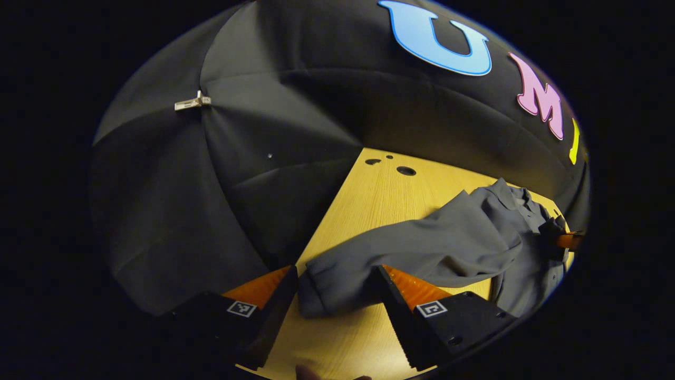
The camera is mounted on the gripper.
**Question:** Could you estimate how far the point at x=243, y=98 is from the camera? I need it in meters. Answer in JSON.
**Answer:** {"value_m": 0.334}

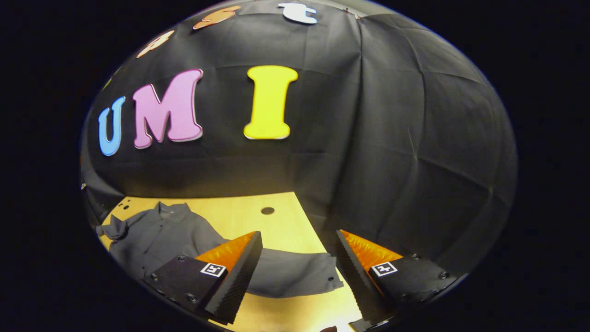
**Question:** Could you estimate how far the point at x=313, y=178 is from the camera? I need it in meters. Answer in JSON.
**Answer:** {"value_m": 0.658}

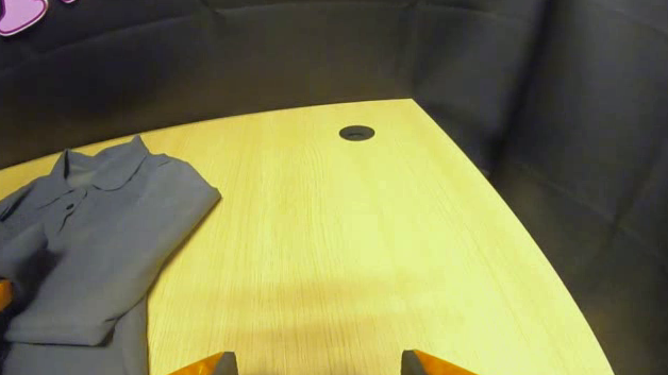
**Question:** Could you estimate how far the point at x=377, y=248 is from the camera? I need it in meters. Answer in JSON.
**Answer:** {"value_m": 0.317}

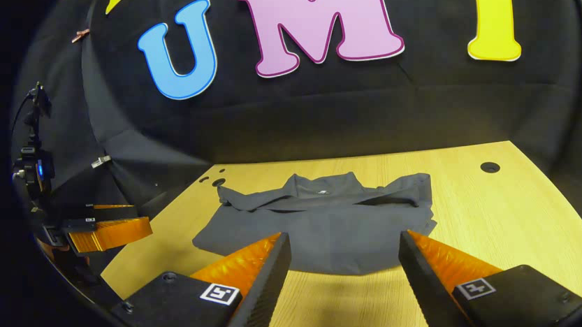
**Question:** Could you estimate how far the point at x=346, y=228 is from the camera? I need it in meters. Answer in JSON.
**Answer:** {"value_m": 0.408}

